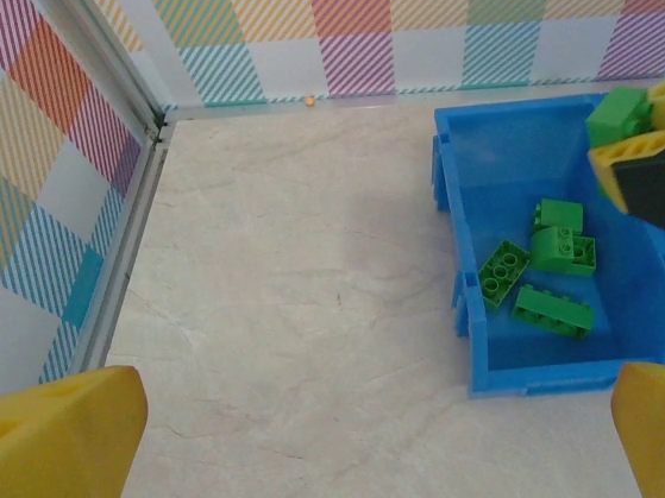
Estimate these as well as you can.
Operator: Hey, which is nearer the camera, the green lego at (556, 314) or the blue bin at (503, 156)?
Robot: The green lego
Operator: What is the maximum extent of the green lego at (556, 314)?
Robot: 6 centimeters
